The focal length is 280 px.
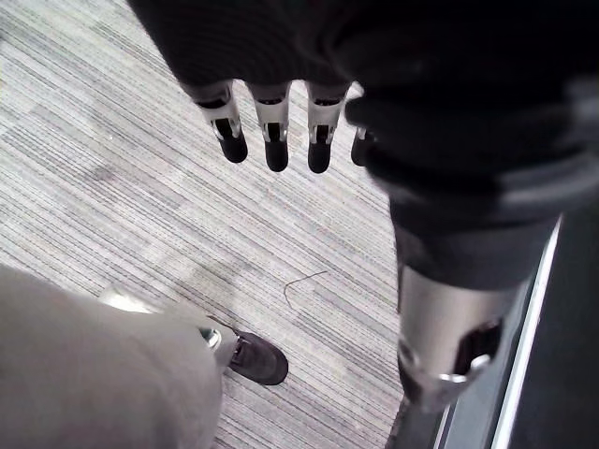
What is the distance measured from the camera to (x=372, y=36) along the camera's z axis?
0.182ft

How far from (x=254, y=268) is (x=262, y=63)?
0.508 metres

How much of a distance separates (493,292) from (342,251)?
0.544 m

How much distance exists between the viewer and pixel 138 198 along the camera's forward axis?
0.552 m

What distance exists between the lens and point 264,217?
0.602 metres

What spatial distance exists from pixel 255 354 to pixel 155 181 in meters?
0.388

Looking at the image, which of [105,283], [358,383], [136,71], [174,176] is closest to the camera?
[105,283]

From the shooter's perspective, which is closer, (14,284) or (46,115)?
(14,284)

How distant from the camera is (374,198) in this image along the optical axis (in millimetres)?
685

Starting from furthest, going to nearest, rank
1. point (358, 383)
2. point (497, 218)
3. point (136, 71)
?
point (136, 71)
point (358, 383)
point (497, 218)

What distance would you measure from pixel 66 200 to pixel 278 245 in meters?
0.398

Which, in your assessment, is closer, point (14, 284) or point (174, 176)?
point (14, 284)

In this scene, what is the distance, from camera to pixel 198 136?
2.030 ft

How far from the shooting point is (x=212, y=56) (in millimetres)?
80

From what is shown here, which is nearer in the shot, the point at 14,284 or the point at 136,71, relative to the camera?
the point at 14,284

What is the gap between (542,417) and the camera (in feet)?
1.435

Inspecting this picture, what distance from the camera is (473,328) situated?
8.5cm

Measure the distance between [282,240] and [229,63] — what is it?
1.704 ft

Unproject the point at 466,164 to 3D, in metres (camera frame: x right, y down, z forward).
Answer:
(0.033, -0.014, 0.059)

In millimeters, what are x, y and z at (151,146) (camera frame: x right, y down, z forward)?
(-324, -179, 586)

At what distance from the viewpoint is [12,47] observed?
0.577 meters

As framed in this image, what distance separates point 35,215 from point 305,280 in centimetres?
50.5

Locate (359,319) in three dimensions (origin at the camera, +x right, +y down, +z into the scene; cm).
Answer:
(10.7, 17.8, 58.1)
